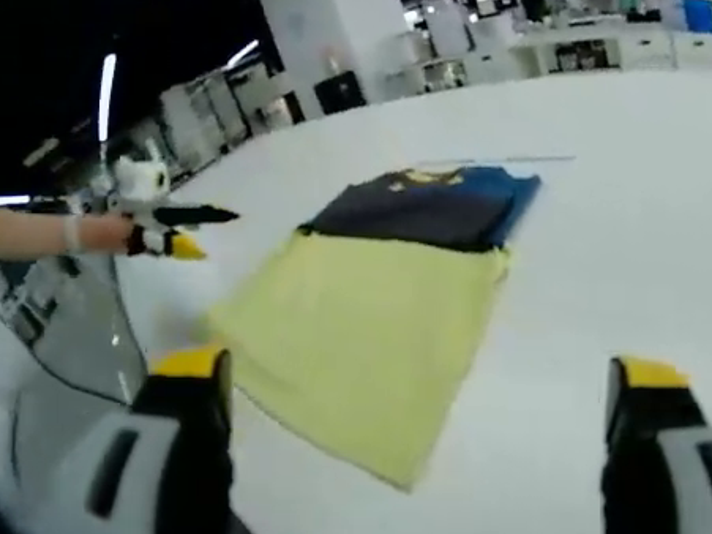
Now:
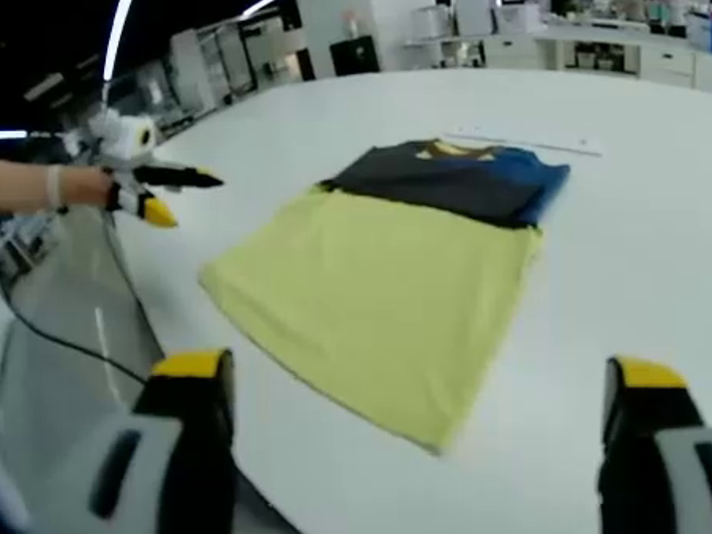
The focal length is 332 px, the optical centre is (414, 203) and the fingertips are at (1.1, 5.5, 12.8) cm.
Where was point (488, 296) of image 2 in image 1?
[455, 323]
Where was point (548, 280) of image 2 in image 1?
[516, 300]
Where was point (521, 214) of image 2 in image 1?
[489, 235]
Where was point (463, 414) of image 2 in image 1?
[431, 445]
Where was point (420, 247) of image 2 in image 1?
[389, 281]
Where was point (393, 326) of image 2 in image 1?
[364, 363]
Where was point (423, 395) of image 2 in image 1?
[392, 430]
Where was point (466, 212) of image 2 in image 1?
[434, 241]
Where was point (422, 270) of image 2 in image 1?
[391, 305]
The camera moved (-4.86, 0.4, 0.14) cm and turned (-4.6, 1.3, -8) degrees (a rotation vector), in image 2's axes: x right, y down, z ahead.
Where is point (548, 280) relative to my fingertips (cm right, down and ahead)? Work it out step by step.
In image 1: (516, 300)
Lens distortion: too large to triangulate
Depth by eye ≈ 27.8 cm
Right of the camera ≈ 12.1 cm
Down from the camera ≈ 7.0 cm
Offset = (right, down, depth) - fingertips = (12.1, 7.0, 27.8) - (1.1, 5.5, 12.8) = (11.0, 1.5, 15.0) cm
If I closed now, would that point be between the fingertips? no
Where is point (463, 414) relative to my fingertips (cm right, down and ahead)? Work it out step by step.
In image 1: (431, 445)
Lens distortion: too large to triangulate
Depth by eye ≈ 18.9 cm
Right of the camera ≈ 3.3 cm
Down from the camera ≈ 14.1 cm
Offset = (right, down, depth) - fingertips = (3.3, 14.1, 18.9) - (1.1, 5.5, 12.8) = (2.2, 8.6, 6.1) cm
If I closed now, would that point be between the fingertips? no
